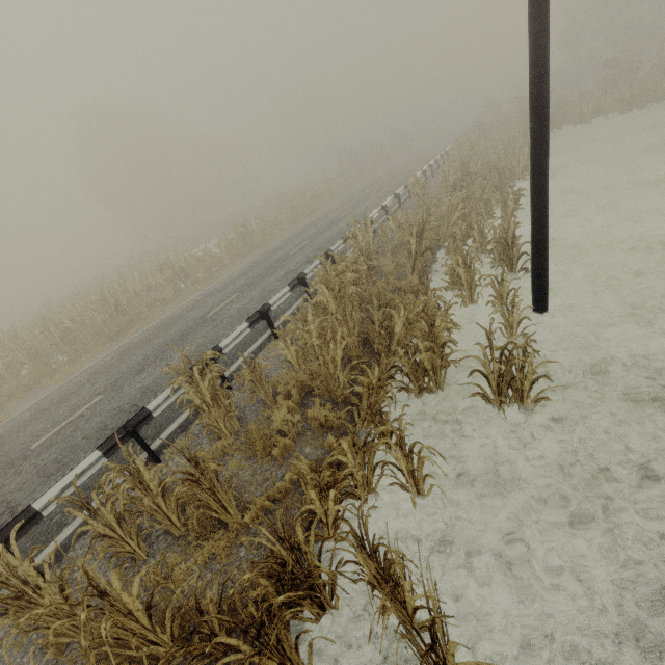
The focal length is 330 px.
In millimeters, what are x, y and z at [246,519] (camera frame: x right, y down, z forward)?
(-1112, 2419, 4312)

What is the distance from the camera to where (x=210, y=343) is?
9711 mm

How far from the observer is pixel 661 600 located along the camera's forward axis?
10.1ft

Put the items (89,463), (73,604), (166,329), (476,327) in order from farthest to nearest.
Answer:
(166,329)
(476,327)
(89,463)
(73,604)

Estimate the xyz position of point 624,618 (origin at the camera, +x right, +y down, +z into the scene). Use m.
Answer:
(2.68, 2.62, 3.05)

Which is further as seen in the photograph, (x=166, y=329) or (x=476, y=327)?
(x=166, y=329)

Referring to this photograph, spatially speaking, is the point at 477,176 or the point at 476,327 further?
the point at 477,176

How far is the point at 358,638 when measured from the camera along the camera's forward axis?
350 centimetres

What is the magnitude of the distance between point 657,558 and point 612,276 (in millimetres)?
6617

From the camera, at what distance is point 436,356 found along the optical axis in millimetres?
5266

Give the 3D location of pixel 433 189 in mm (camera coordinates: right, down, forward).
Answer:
(5984, -8439, 19641)

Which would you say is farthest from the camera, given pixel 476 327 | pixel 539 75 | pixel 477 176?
pixel 477 176

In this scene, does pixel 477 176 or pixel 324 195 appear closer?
pixel 477 176

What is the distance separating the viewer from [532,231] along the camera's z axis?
19.8 ft

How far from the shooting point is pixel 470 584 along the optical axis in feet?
11.8

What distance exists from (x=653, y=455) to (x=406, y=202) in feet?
56.5

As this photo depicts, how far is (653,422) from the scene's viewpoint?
4520 mm

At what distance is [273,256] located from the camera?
1692cm

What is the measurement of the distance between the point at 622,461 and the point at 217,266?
19.4 meters

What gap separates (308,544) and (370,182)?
31853 mm

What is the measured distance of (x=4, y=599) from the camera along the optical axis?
3111 mm

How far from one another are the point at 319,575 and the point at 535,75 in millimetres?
7121
